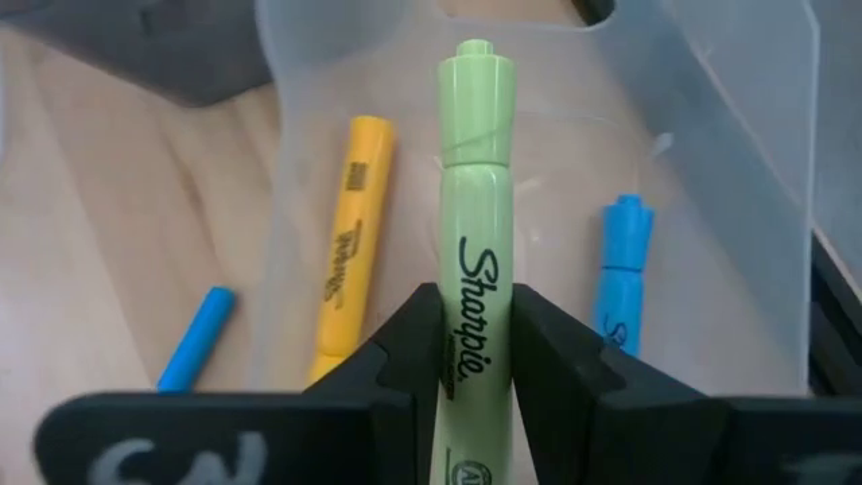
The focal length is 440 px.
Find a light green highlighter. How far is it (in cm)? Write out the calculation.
Location: (474, 202)
Opposite edges: (440, 261), (512, 263)
Size in pixels = sqrt((512 - 440)**2 + (263 - 261)**2) = 72 px
Actual size ~ 1.6 cm
Depth = focal length * actual size / size in pixels = 440 * 1.6 / 72 = 9.8 cm
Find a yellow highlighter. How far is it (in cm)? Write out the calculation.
Location: (352, 243)
Opposite edges: (330, 247), (375, 254)
Size in pixels = sqrt((375 - 330)**2 + (254 - 247)**2) = 46 px
Actual size ~ 1.8 cm
Depth = focal length * actual size / size in pixels = 440 * 1.8 / 46 = 17.2 cm
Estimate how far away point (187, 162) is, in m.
0.20
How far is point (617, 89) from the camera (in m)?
0.19
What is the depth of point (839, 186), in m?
0.18
